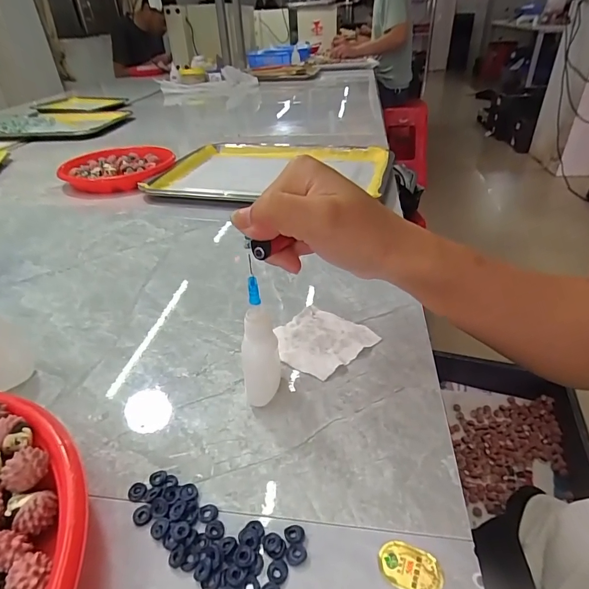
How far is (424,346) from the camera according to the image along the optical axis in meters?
0.292

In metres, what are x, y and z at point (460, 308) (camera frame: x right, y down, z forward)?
(0.110, 0.009, 0.261)

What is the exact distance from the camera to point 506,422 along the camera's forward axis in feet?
3.814

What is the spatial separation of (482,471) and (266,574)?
41.13 inches

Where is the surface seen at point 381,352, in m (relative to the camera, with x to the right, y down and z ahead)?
(0.063, 0.043, 0.288)

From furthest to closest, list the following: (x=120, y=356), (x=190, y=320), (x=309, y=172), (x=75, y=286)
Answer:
(x=75, y=286)
(x=190, y=320)
(x=120, y=356)
(x=309, y=172)

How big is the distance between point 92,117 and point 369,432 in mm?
1140

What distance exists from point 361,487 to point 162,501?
4.02 inches

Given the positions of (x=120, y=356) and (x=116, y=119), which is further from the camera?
(x=116, y=119)

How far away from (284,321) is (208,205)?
27.9 cm

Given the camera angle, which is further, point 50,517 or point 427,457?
point 427,457

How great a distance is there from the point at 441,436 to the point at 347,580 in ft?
0.312

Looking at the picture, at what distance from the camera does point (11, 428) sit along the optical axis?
20.4cm

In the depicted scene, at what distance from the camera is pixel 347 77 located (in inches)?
71.95

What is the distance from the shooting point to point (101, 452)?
23.1 cm

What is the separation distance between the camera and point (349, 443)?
0.229 metres

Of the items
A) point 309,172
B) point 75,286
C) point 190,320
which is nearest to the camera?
point 309,172

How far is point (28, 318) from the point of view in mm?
343

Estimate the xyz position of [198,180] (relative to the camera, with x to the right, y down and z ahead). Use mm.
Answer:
(-147, -174, 604)

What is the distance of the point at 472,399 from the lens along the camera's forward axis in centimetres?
122.0

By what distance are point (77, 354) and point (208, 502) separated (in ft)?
0.554

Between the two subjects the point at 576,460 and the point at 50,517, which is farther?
the point at 576,460

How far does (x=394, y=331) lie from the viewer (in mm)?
308
